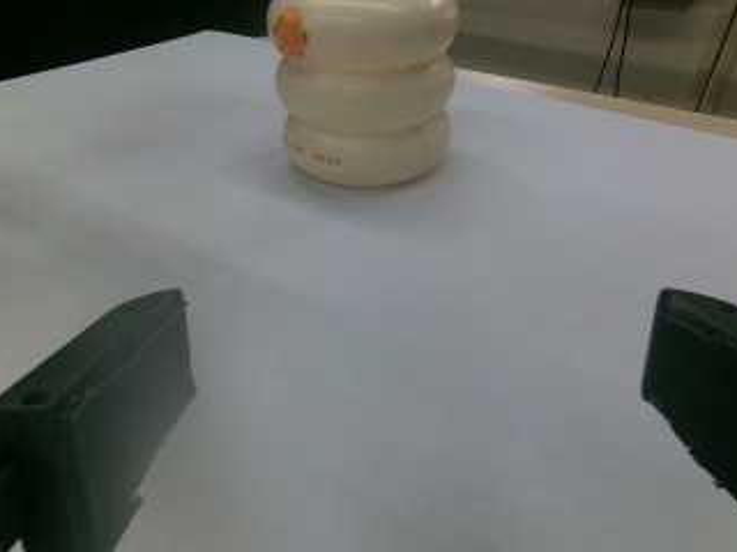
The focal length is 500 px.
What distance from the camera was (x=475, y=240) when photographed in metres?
0.245

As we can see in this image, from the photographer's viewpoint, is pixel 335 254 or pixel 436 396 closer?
pixel 436 396

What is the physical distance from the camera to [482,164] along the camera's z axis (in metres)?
0.311

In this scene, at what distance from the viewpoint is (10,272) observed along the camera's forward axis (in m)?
0.235

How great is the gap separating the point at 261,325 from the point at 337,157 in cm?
11.2

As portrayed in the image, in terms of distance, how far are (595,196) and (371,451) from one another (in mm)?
199

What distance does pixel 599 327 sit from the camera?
0.638 feet

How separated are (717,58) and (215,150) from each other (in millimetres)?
1379

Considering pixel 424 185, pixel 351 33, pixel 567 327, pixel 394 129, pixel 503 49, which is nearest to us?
pixel 567 327

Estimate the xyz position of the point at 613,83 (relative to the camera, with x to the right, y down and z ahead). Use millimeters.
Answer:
(666, -522, 1348)

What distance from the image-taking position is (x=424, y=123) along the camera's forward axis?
0.276 meters

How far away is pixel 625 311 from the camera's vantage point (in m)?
0.201

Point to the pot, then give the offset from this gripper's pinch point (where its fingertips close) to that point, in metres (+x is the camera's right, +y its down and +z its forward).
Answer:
(367, 97), offset (-0.010, -0.097, 0.141)

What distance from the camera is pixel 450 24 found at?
10.03 inches

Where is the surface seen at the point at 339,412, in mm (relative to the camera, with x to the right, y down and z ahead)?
(-10, 46, 168)

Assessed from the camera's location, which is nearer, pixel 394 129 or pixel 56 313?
pixel 56 313

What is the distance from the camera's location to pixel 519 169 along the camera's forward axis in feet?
0.998

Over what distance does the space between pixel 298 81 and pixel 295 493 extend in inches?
7.88
